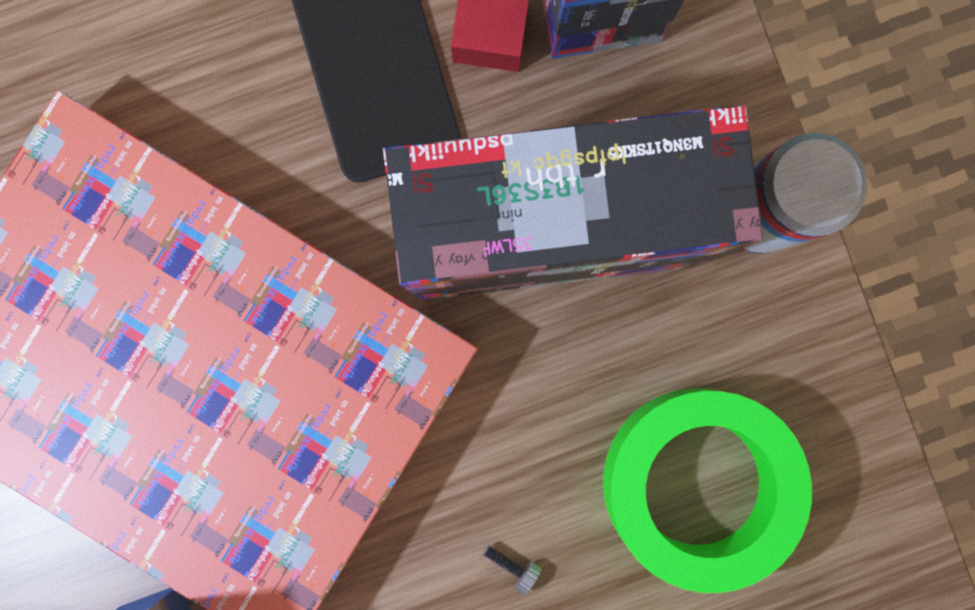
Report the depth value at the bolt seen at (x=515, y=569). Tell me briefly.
Approximately 74.8 centimeters.

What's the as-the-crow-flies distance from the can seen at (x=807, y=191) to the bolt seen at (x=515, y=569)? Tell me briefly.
Best guess: 28.6 centimeters.

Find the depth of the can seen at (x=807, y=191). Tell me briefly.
Close to 63.3 centimeters.

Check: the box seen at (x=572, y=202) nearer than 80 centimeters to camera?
yes

